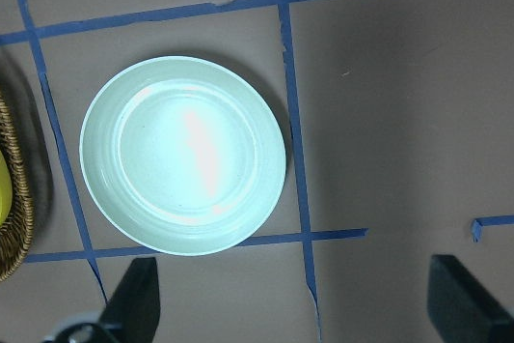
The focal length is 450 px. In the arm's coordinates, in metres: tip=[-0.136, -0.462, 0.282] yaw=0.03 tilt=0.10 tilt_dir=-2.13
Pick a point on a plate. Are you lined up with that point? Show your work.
Plate: at (182, 146)
Going straight down, the gripper lands at: (295, 112)
Offset right in the image ≈ -0.110 m
Offset up in the image ≈ -0.032 m
Image right, in the arm's axes = (cos(yaw), sin(yaw)) = (cos(0.03), sin(0.03)) = (1.000, 0.030)
Image up, in the arm's axes = (-sin(yaw), cos(yaw)) = (-0.030, 1.000)
Move = offset right · image right + offset up · image up = -0.110 · (1.000, 0.030) + (-0.032) · (-0.030, 1.000) = (-0.109, -0.035) m
Goal = tip + move = (-0.136, -0.462) + (-0.109, -0.035) = (-0.245, -0.497) m
Length of the move = √((-0.109)² + (-0.035)²) = 0.114 m
Lined up (within 0.02 m)? 0.114 ≥ 0.02, so no
